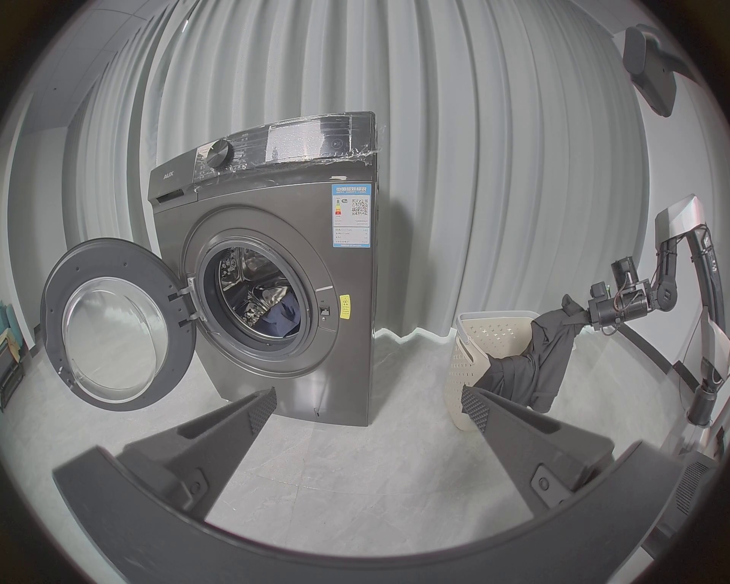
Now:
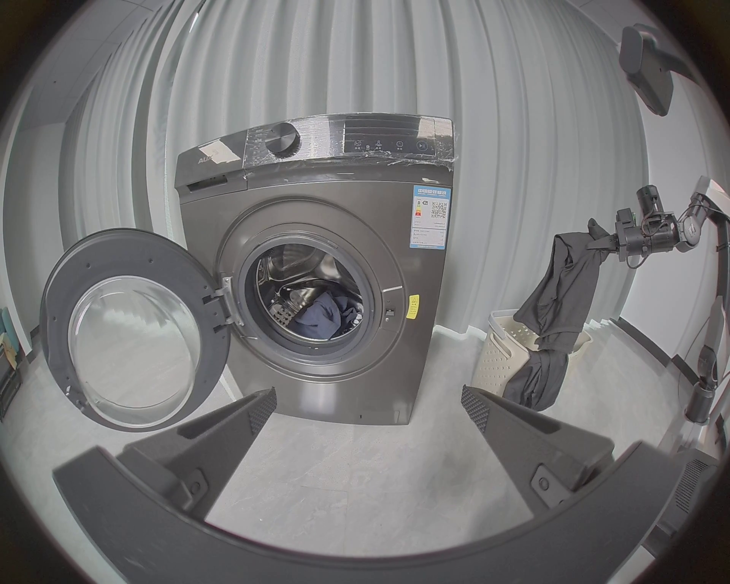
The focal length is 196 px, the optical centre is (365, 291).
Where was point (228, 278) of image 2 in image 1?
[192, 279]
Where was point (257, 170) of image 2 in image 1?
[203, 183]
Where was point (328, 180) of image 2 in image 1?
[257, 187]
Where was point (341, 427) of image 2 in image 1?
[303, 424]
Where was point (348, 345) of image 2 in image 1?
[294, 343]
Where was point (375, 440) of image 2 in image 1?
[333, 439]
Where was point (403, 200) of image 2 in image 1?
[323, 200]
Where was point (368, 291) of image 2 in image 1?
[301, 291]
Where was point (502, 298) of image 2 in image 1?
[484, 299]
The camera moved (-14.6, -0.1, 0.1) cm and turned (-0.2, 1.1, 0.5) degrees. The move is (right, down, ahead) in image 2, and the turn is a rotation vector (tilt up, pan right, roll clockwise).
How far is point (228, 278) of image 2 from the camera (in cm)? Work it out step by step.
Same point in image 1: (192, 279)
Lens distortion: too large to triangulate
Depth by eye ≈ 41.2 cm
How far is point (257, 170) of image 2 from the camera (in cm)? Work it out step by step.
Same point in image 1: (203, 183)
Lens distortion: too large to triangulate
Depth by eye ≈ 30.0 cm
